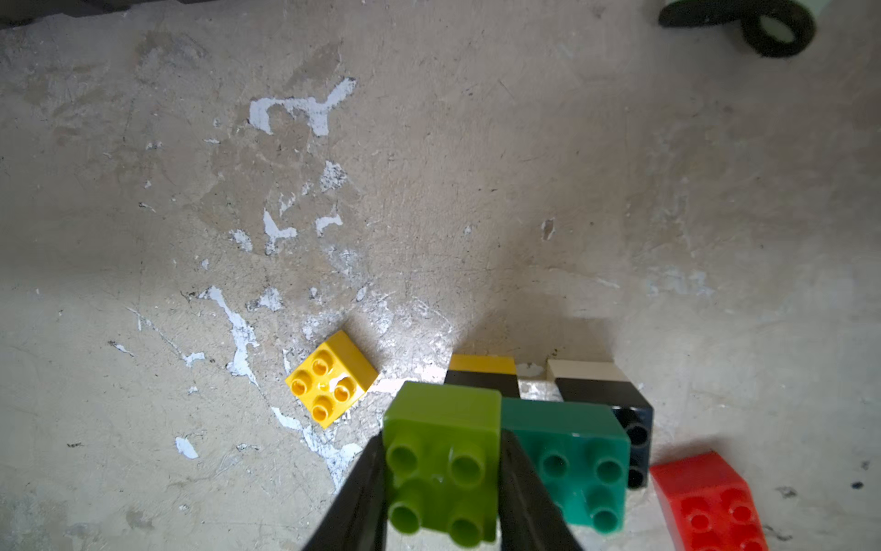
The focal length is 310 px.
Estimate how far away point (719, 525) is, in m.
0.136
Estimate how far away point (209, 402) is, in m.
0.193
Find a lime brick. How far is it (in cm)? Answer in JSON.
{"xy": [442, 421], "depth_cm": 8.2}
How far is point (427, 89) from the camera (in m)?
0.148
